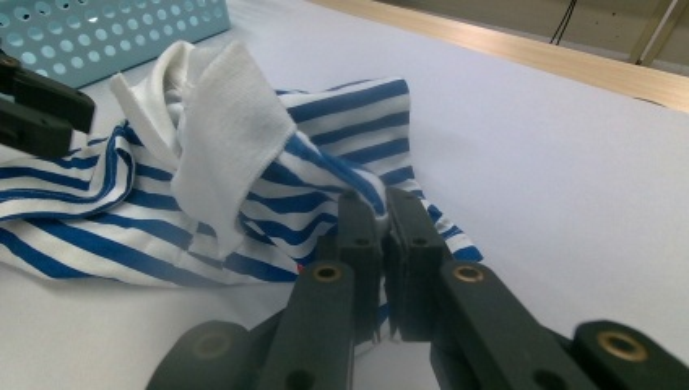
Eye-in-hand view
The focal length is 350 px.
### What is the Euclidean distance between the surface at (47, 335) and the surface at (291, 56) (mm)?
291 millimeters.

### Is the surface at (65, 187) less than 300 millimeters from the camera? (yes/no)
Yes.

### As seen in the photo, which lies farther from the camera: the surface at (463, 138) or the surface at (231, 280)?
The surface at (463, 138).

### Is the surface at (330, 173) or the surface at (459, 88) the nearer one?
The surface at (330, 173).

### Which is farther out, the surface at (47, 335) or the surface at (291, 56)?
The surface at (291, 56).

